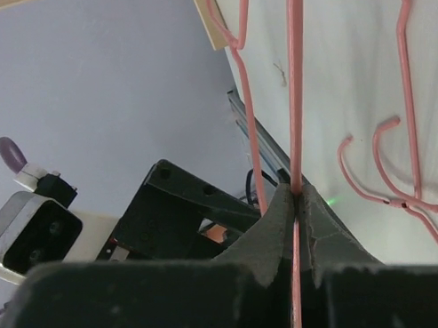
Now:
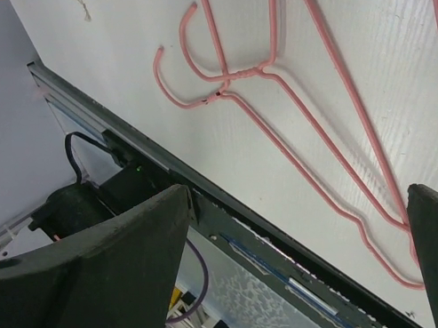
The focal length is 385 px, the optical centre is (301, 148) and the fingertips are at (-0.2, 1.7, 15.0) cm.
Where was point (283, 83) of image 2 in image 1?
out of view
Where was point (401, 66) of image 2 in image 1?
out of view
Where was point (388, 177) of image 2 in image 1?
out of view
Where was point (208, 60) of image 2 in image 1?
[399, 170]
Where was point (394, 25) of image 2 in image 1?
out of view
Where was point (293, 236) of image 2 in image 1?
out of view
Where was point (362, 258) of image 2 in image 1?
out of view
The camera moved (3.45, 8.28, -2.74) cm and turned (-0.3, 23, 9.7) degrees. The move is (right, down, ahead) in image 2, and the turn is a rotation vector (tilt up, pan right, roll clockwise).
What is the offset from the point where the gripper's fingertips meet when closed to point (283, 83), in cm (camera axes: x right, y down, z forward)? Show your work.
Same point in image 1: out of view, so can't triangulate
Depth ≈ 25.9 cm
Right of the camera = (x - centre x) × depth / focal length = (283 - 301) × 25.9 / 385 = -1.2 cm
Down from the camera = (y - centre y) × depth / focal length = (83 - 148) × 25.9 / 385 = -4.4 cm
From the fingertips = (right, down, depth) - fingertips = (-1.2, -4.4, 25.9) - (-0.2, 1.7, 15.0) = (-1.0, -6.1, 10.9) cm
Would the fingertips close on that exact spot? no
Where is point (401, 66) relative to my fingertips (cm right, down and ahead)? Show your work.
Same point in image 1: out of view, so can't triangulate
Depth ≈ 20.4 cm
Right of the camera = (x - centre x) × depth / focal length = (401 - 301) × 20.4 / 385 = 5.3 cm
Down from the camera = (y - centre y) × depth / focal length = (66 - 148) × 20.4 / 385 = -4.3 cm
From the fingertips = (right, down, depth) - fingertips = (5.3, -4.3, 20.4) - (-0.2, 1.7, 15.0) = (5.5, -6.0, 5.4) cm
Would the fingertips close on that exact spot? no
